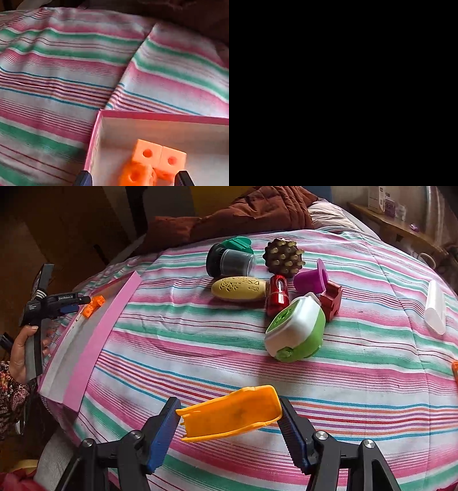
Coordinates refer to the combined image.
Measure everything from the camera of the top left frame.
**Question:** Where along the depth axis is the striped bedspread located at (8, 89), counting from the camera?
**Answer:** 24 cm

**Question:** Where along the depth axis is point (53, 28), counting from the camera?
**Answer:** 33 cm

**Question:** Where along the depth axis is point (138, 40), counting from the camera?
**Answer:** 28 cm

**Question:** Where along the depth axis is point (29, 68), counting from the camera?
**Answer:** 26 cm

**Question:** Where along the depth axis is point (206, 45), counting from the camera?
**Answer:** 28 cm

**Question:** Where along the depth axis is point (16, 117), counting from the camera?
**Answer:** 20 cm

